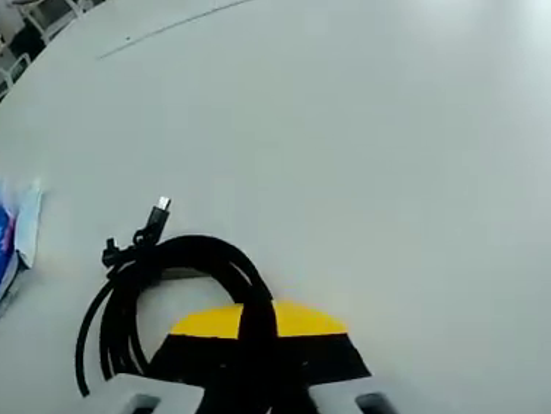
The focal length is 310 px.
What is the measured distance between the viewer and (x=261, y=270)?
0.497 feet

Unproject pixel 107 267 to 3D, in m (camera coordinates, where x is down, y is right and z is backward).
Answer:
(0.042, -0.107, -0.175)

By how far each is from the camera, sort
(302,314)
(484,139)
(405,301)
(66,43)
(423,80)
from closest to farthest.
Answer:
(302,314)
(405,301)
(484,139)
(423,80)
(66,43)

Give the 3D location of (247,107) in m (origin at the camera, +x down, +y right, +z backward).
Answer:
(-0.074, -0.021, -0.221)

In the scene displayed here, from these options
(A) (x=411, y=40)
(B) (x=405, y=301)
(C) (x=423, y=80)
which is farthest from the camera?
(A) (x=411, y=40)

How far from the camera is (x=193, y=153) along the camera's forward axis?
209 millimetres

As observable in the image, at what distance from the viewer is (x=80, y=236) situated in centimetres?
19.6

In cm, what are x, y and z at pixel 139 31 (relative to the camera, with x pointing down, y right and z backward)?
(-28.2, -21.9, -40.5)

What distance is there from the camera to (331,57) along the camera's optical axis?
0.228 m

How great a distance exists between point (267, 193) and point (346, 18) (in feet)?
0.688

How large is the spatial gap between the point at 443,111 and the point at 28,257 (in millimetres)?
319

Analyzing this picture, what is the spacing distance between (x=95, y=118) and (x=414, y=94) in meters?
0.308

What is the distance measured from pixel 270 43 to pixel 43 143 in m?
0.301

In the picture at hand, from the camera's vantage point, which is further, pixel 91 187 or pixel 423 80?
pixel 91 187

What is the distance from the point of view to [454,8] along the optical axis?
23.1cm

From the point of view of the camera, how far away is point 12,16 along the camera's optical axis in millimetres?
1891

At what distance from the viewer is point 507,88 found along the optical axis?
0.541 ft

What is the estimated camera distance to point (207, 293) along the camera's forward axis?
0.496 feet

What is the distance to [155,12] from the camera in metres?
0.443

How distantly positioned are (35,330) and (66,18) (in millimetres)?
2960

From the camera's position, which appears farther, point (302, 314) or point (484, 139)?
point (484, 139)

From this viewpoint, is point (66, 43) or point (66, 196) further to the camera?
point (66, 43)

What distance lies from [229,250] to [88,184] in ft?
0.535
